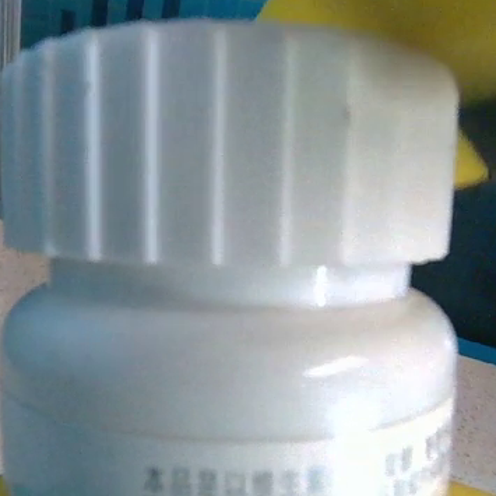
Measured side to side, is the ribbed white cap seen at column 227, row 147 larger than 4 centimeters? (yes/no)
No.
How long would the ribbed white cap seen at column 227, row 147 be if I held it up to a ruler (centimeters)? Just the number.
4.9
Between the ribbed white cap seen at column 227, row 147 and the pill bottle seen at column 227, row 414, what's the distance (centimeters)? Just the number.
2.3
